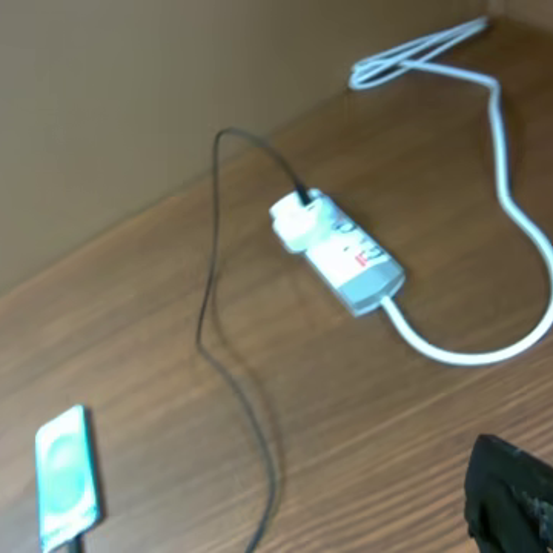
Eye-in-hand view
> If the phone were pushed directly away from the white adaptor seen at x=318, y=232, would it move to the left or right in the image?
left
> Which is safer from a crop that removes the bottom part of the photo, the white adaptor or the phone?
the white adaptor
> To list the phone after the white adaptor when naming things across the image from one edge to the other, which edge, right or left, do you begin at?
right
